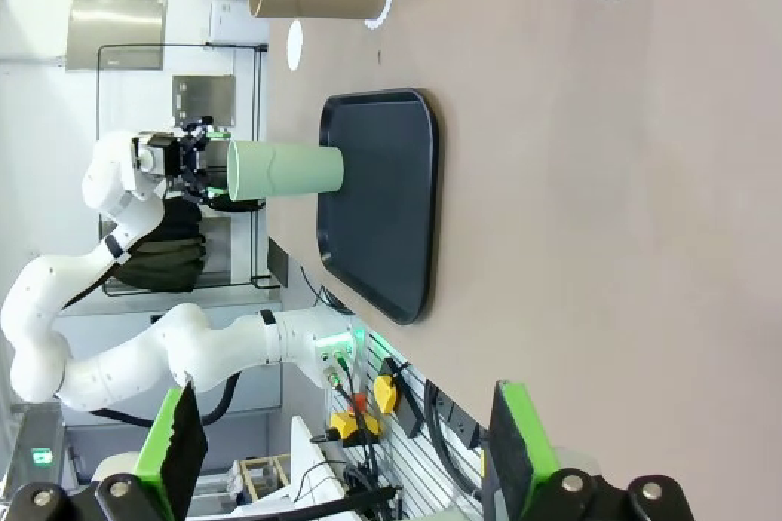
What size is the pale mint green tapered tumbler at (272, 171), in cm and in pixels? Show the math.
Physical size ≈ 16.5 cm
Edge pixels: (227, 171), (343, 171)
Size in the image = 343 − 227 = 116 px
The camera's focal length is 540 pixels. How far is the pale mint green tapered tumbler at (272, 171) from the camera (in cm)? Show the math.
Distance from the camera = focal length × physical size / size in the image = 540 × 16.5 / 116 = 76.8 cm
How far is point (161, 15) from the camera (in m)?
3.954
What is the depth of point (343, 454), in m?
1.105
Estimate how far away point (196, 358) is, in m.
0.965
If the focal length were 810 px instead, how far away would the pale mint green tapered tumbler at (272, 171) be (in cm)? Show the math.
Distance from the camera = focal length × physical size / size in the image = 810 × 16.5 / 116 = 115.2 cm
